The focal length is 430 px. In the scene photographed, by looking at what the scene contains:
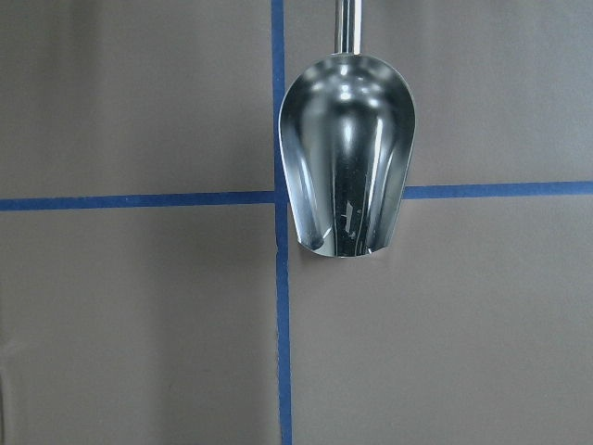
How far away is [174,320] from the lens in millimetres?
349

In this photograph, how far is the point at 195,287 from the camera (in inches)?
13.72

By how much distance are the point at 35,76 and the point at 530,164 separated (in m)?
0.410

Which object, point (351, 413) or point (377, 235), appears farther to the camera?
point (351, 413)

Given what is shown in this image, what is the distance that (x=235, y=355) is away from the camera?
346 millimetres

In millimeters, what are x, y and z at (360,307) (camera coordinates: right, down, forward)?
(50, 69, 341)

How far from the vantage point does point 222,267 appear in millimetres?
348

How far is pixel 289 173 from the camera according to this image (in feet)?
1.037

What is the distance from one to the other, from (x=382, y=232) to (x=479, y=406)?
0.160 meters

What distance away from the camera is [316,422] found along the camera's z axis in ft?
1.122

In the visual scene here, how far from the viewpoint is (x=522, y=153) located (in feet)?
1.102

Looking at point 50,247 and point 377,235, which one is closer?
point 377,235

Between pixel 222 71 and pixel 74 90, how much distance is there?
125mm

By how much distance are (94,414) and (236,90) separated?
0.952 feet

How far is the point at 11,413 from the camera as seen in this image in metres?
0.355

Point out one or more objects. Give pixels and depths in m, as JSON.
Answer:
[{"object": "metal scoop", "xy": [346, 176], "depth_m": 0.315}]

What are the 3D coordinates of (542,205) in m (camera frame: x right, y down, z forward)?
(0.192, -0.012, 0.335)
